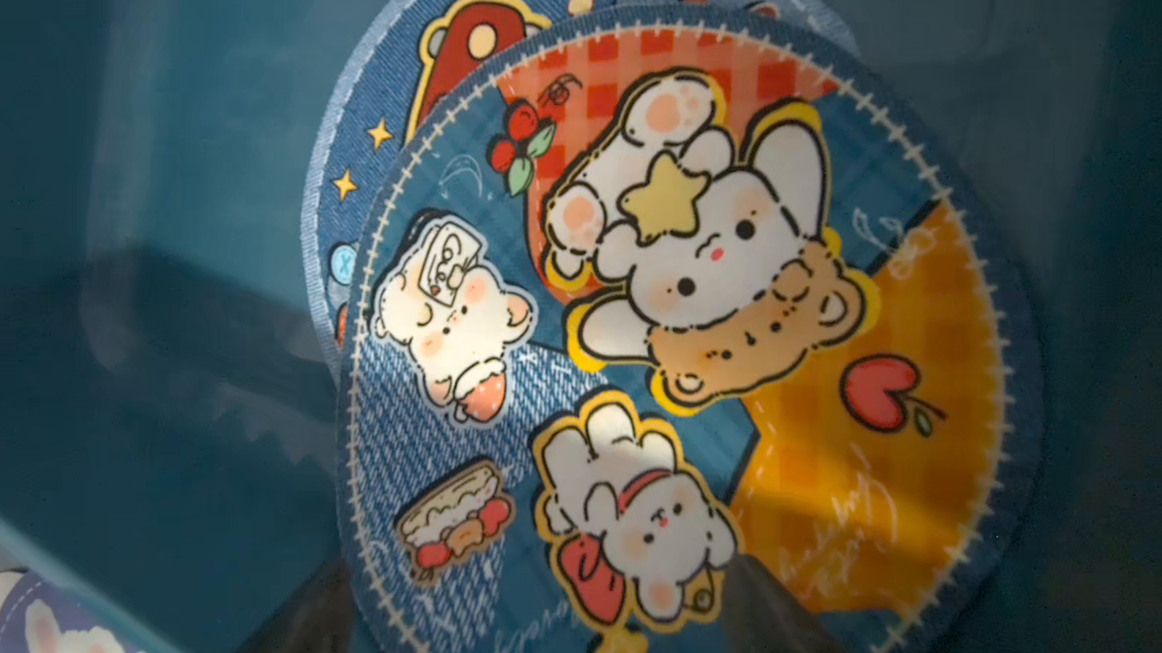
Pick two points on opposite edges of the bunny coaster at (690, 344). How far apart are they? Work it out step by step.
True span ~ 18.4 cm
Edges: (342, 378), (1039, 384)
Span in the image = sqrt((1039 - 342)**2 + (384 - 378)**2) = 697 px
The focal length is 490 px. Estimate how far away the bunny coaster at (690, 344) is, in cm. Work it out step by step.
Depth = focal length * true span / span in the image = 490 * 18.4 / 697 = 12.9 cm
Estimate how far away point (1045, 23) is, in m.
0.107
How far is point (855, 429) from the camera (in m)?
0.117
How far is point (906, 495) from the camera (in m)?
0.112
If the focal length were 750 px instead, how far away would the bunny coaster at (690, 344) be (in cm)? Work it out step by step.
Depth = focal length * true span / span in the image = 750 * 18.4 / 697 = 19.8 cm
